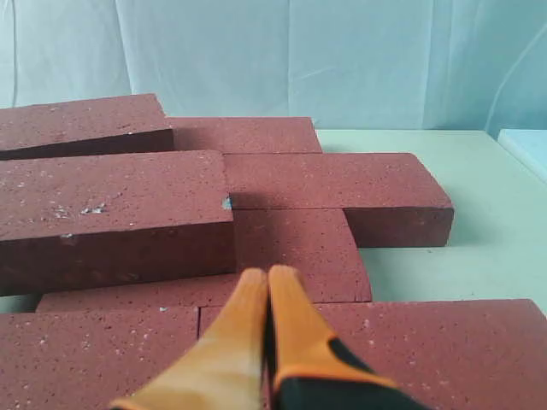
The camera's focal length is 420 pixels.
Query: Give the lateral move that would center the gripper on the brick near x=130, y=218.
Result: left by 10 cm
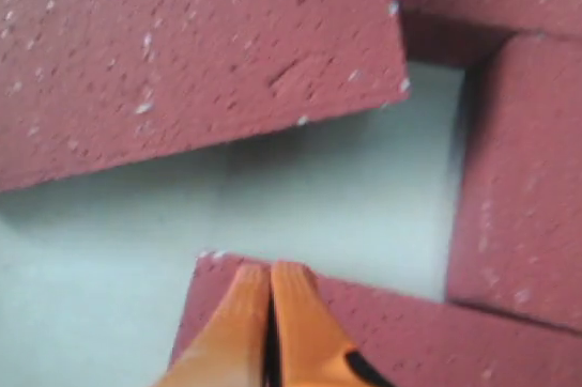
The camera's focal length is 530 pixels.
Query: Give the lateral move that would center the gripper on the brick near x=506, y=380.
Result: right by 9 cm
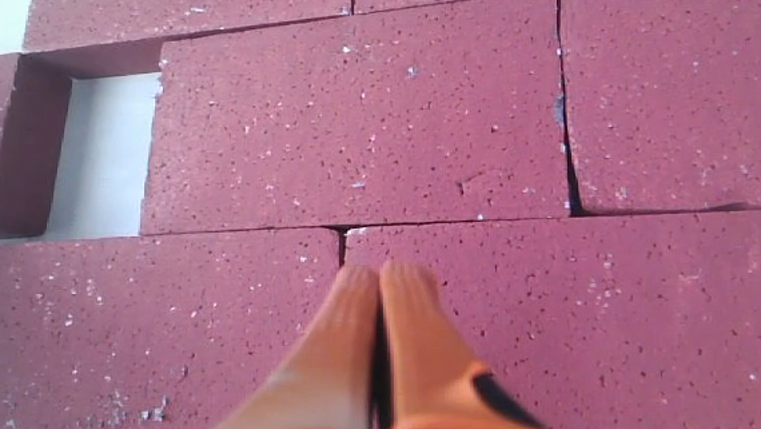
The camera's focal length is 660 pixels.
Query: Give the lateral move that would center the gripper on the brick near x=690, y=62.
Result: right by 14 cm
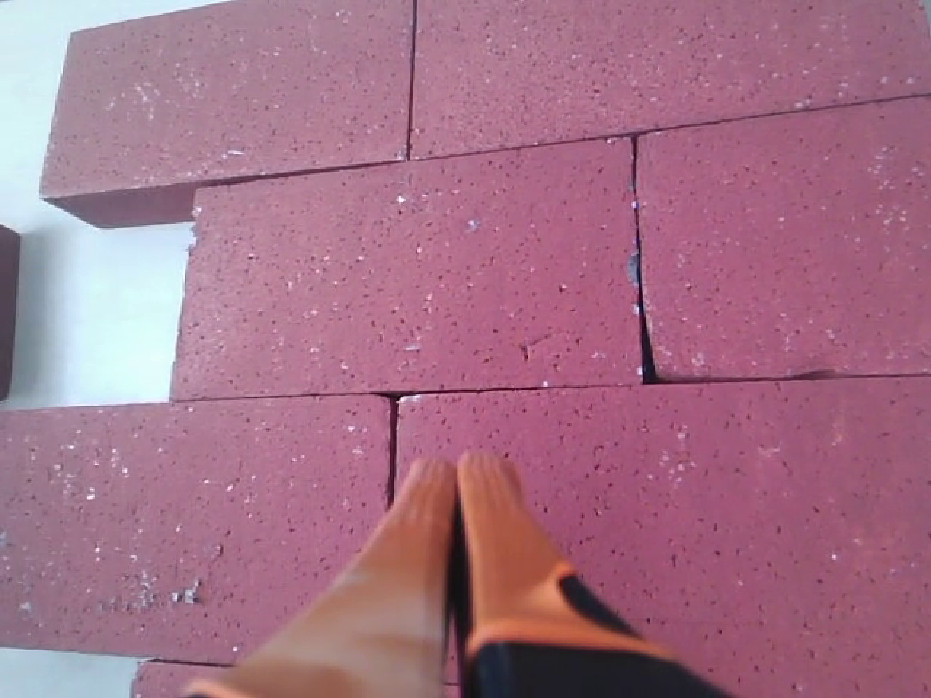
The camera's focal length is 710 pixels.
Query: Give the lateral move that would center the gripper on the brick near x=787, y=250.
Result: right by 14 cm
